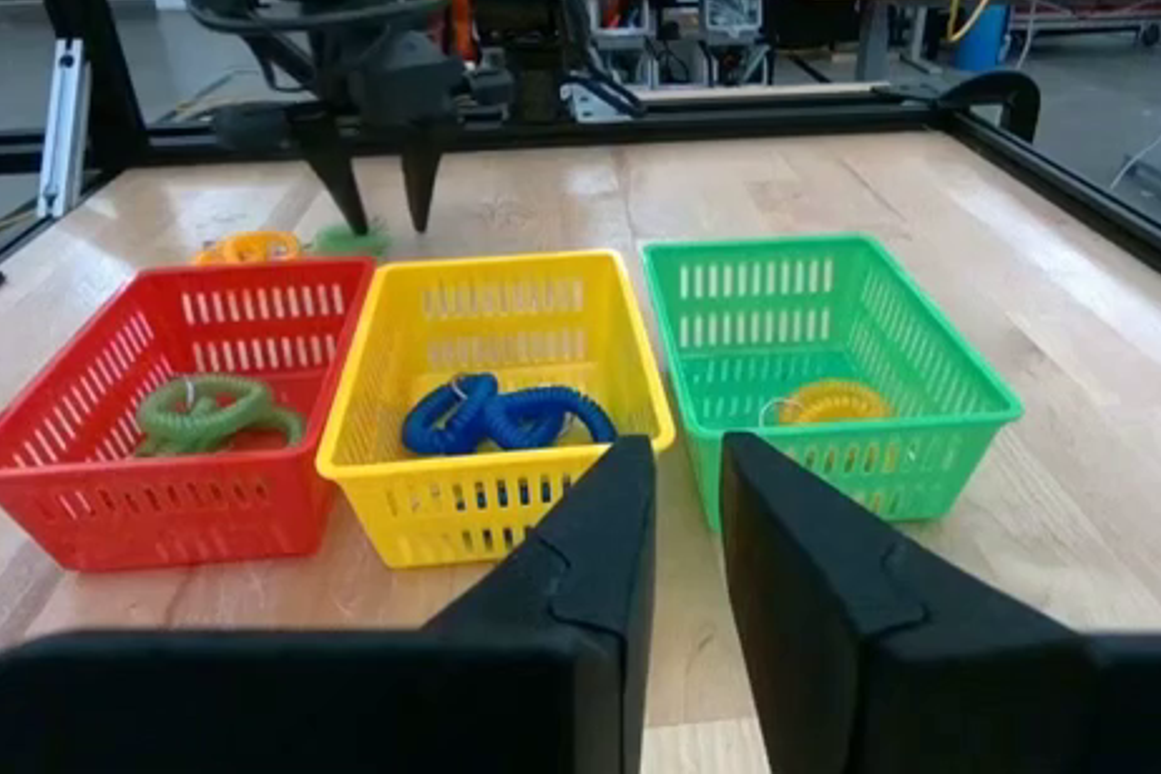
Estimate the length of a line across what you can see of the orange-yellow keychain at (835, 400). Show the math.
True size ~ 4.6 cm
Opposite edges: (776, 404), (882, 398)
Size in pixels = sqrt((882 - 776)**2 + (404 - 398)**2) = 106 px
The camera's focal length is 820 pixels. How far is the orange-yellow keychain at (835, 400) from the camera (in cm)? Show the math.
Depth = focal length * true size / size in pixels = 820 * 4.6 / 106 = 35.6 cm
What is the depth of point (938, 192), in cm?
58.7
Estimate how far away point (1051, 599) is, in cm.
26.3
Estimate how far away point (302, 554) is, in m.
0.28
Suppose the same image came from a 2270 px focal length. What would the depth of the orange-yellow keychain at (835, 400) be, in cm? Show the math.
Depth = focal length * true size / size in pixels = 2270 * 4.6 / 106 = 98.5 cm
